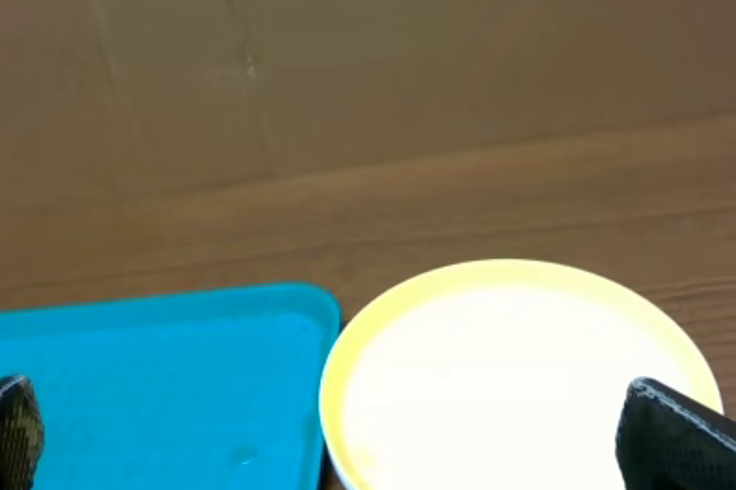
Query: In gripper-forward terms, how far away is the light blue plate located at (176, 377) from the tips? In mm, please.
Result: To be level with the light blue plate located at (176, 377), the gripper must still advance 232 mm.
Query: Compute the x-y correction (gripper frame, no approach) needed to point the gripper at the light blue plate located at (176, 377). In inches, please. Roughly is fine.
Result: Aligning the claw with the light blue plate located at (176, 377) in the gripper's own frame takes 4 in left and 8 in down.
